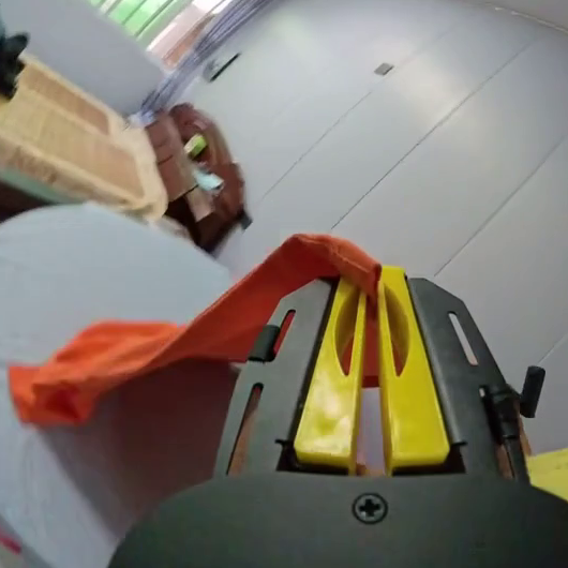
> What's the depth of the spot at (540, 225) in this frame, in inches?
About 44.4 inches
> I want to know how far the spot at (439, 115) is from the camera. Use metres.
About 1.592 metres
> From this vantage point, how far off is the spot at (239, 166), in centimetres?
About 256.8 centimetres
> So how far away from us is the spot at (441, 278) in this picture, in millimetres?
About 1401 millimetres
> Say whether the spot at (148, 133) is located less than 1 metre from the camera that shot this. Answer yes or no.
No
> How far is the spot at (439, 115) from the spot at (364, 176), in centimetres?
About 66.1 centimetres
